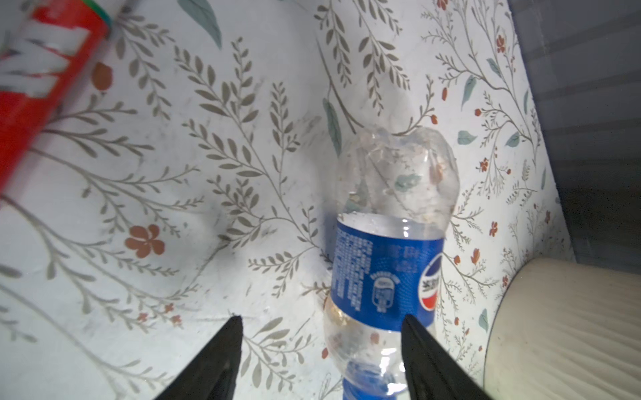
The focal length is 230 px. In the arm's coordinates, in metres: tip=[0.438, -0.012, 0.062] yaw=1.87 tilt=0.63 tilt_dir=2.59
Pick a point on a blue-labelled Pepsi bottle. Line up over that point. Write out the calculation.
Blue-labelled Pepsi bottle: at (385, 270)
Going straight down, the gripper lands at: (281, 287)
Offset right in the image ≈ 0.034 m
Offset up in the image ≈ 0.019 m
Image right, in the arm's axes = (cos(yaw), sin(yaw)) = (cos(1.87), sin(1.87)) = (-0.295, 0.956)
Image up, in the arm's axes = (-sin(yaw), cos(yaw)) = (-0.956, -0.295)
Move = offset right · image right + offset up · image up = 0.034 · (-0.295, 0.956) + 0.019 · (-0.956, -0.295) = (-0.028, 0.027) m
Goal = tip + move = (0.438, -0.012) + (-0.028, 0.027) = (0.410, 0.015) m
Length of the move = √((-0.028)² + 0.027²) = 0.039 m
Lined up to begin with (within 0.02 m)? 0.039 ≥ 0.02, so no
